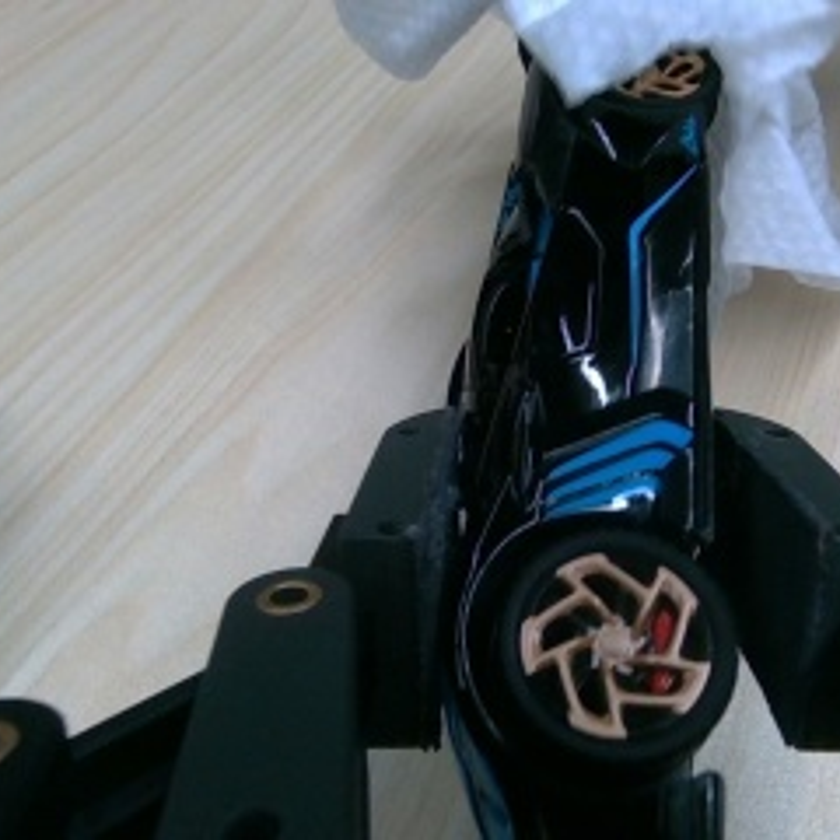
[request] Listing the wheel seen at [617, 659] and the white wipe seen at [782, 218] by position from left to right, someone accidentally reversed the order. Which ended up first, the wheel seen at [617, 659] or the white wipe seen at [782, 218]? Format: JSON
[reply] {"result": "the white wipe"}
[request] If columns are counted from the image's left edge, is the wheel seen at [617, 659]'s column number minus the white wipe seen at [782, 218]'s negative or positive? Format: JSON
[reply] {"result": "negative"}
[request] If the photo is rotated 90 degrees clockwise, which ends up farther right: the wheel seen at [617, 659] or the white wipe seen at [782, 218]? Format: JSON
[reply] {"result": "the white wipe"}
